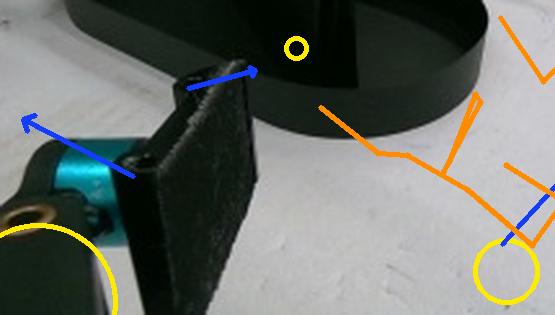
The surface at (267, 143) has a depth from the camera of 10.8 inches.
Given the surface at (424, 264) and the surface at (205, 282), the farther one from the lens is the surface at (424, 264).
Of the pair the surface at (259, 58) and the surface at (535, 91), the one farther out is the surface at (259, 58).
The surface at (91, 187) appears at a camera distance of 3.5 inches.
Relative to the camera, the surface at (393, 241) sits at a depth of 8.7 inches.
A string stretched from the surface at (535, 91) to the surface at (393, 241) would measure 5.2 inches.
